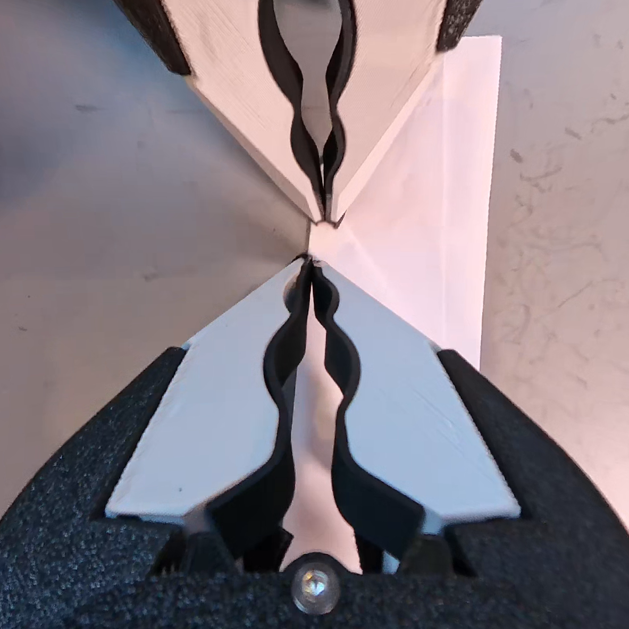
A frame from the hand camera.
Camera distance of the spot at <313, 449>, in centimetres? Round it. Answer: 16 cm
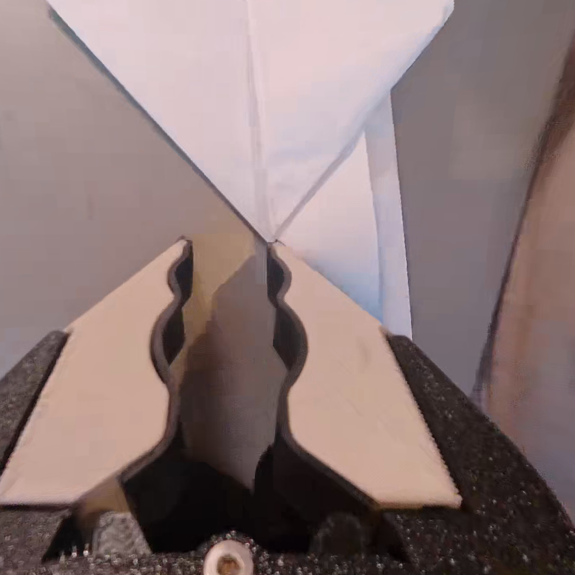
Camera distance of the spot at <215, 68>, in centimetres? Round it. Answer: 17 cm
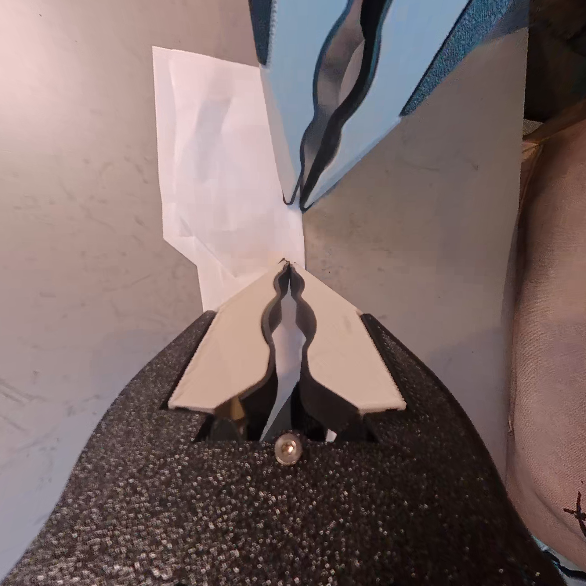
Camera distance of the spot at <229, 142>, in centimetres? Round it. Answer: 14 cm
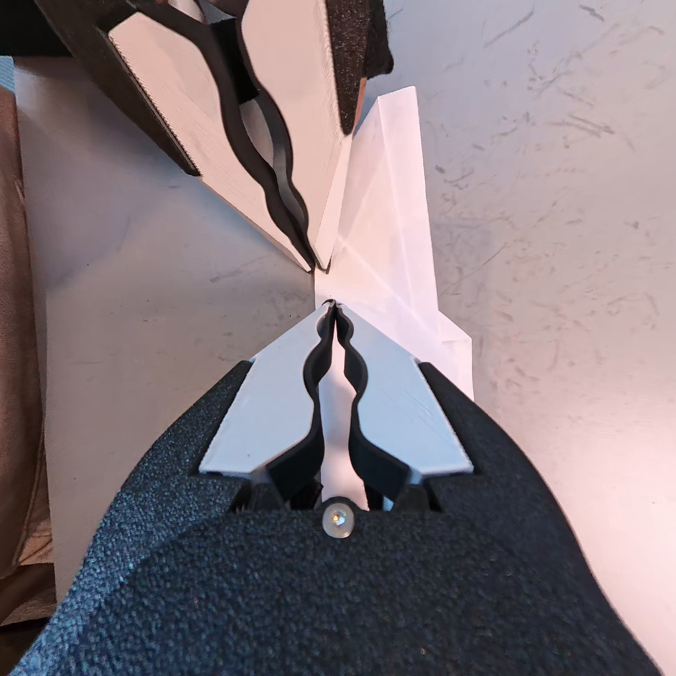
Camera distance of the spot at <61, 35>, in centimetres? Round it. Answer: 8 cm
